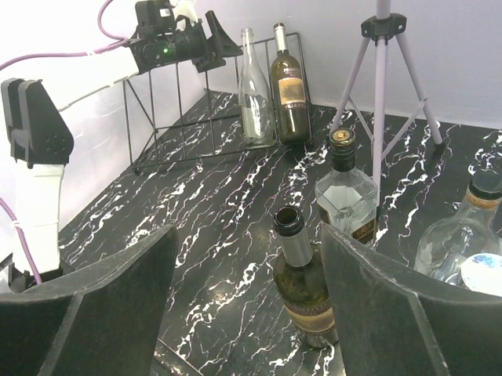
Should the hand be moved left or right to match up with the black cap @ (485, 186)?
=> right
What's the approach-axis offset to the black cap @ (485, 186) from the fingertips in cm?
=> 10.7
